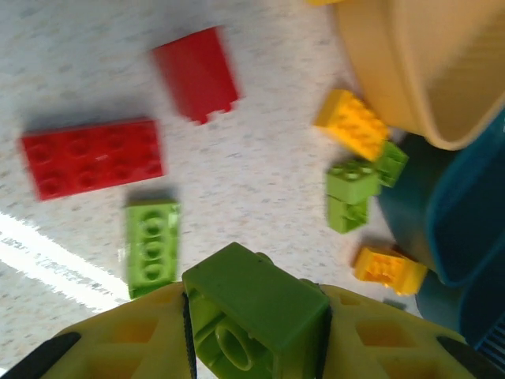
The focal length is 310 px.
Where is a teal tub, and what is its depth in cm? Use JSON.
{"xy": [465, 198], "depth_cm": 37.3}
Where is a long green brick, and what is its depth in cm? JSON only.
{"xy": [151, 240], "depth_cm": 18.9}
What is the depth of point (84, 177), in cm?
15.3
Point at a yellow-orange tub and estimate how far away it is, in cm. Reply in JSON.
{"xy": [426, 63], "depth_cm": 27.9}
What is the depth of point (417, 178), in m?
0.255
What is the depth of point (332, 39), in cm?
22.5
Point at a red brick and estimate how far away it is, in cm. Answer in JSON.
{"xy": [90, 159], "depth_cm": 15.2}
